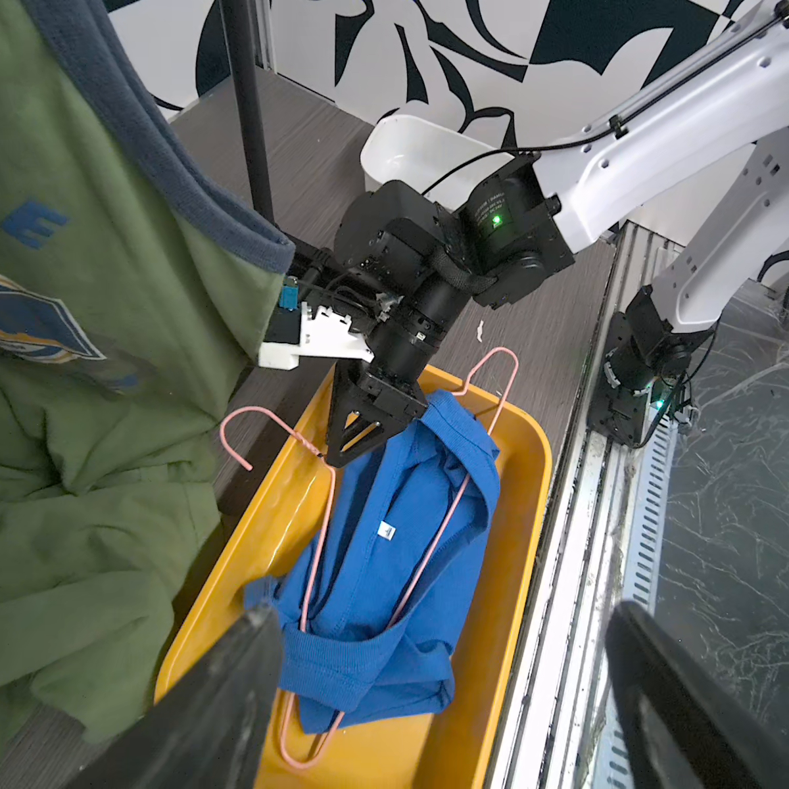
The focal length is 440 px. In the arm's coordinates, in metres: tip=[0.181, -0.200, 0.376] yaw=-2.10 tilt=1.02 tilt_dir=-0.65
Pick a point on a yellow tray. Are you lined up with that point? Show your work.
Yellow tray: pixel (426, 749)
Spot straight below the gripper: (369, 653)
Offset right in the image ≈ 0.056 m
Offset up in the image ≈ -0.067 m
Image right, in the arm's axes = (cos(yaw), sin(yaw)) = (cos(-2.10), sin(-2.10)) = (-0.505, -0.863)
Image up, in the arm's axes = (-sin(yaw), cos(yaw)) = (0.863, -0.505)
Move = offset right × image right + offset up × image up = 0.056 × (-0.505, -0.863) + (-0.067) × (0.863, -0.505) = (-0.086, -0.014) m
New position = tip + move = (0.181, -0.200) + (-0.086, -0.014) = (0.095, -0.214) m
Length of the move = √((-0.086)² + (-0.014)²) = 0.087 m
Lined up (within 0.02 m)? 0.087 ≥ 0.02, so no
